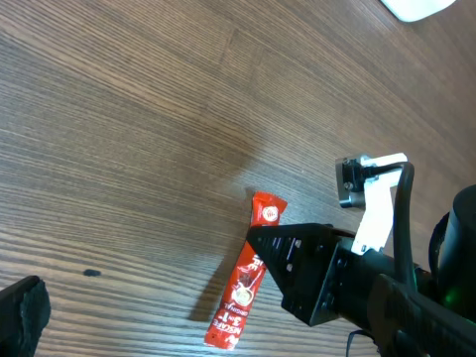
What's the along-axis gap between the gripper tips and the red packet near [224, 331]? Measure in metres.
0.132 metres
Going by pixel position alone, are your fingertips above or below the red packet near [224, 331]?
above
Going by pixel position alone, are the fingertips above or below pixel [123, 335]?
above
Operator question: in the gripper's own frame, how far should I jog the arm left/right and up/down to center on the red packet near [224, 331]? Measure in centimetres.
1.5 centimetres to the right, 18.3 centimetres down
